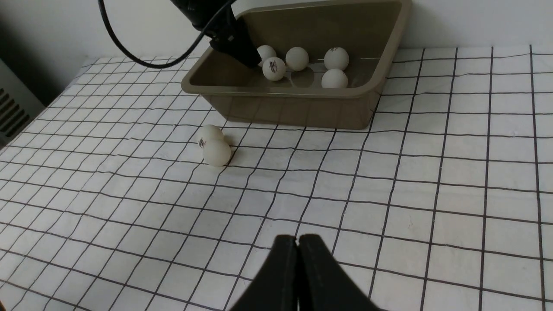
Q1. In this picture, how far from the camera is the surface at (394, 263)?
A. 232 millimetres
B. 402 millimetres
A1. B

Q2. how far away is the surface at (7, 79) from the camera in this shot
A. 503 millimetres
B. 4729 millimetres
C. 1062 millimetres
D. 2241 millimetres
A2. C

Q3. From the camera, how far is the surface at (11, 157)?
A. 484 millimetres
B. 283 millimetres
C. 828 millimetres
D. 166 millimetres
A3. C

